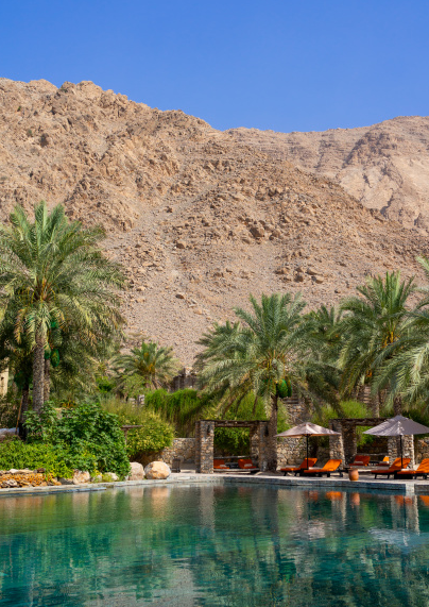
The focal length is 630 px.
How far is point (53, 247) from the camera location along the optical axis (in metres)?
18.9

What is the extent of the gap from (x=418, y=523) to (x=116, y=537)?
16.2 feet

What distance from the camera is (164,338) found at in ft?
204

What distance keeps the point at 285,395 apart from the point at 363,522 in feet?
41.0

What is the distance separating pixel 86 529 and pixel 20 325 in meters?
9.25

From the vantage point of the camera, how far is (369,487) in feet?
54.5

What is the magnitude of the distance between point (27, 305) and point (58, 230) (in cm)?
260

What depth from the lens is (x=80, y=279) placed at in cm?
1947

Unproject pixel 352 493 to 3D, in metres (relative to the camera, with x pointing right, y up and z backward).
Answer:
(3.46, -4.79, -15.92)

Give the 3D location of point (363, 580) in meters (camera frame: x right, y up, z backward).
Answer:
(1.52, -2.82, -6.43)

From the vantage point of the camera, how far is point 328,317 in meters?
34.5

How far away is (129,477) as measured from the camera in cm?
1999

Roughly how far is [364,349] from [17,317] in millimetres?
12533

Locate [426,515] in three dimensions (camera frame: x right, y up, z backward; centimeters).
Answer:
(385, -384, -1146)

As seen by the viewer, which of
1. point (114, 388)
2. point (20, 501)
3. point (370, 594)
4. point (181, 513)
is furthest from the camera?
point (114, 388)

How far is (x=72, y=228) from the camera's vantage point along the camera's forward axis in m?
20.6

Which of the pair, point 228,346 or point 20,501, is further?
point 228,346

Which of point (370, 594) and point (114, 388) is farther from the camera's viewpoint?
point (114, 388)

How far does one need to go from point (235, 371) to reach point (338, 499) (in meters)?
8.82

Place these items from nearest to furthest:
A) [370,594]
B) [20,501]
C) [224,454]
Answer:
[370,594] < [20,501] < [224,454]

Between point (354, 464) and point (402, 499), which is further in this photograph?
point (354, 464)

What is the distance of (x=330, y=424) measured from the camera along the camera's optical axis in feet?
75.2

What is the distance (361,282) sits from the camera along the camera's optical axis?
7284 cm
